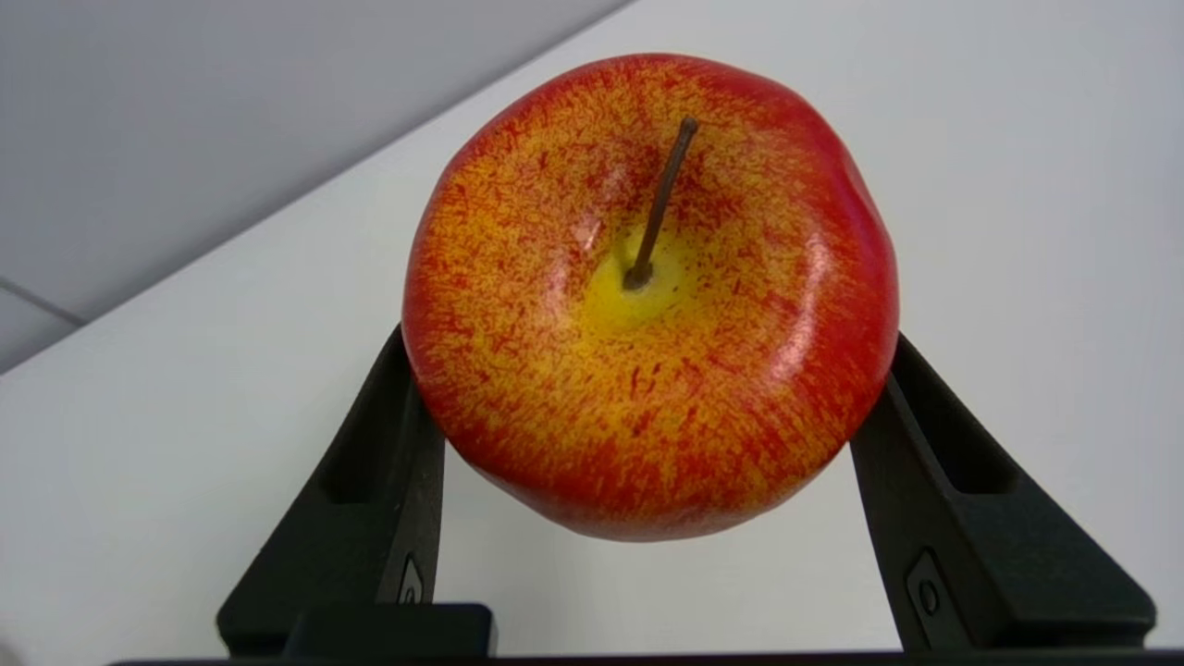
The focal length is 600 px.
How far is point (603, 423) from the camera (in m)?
0.073
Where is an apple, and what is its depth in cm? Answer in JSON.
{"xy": [651, 385], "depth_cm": 7.4}
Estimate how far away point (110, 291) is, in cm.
31.0
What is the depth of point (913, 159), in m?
0.316
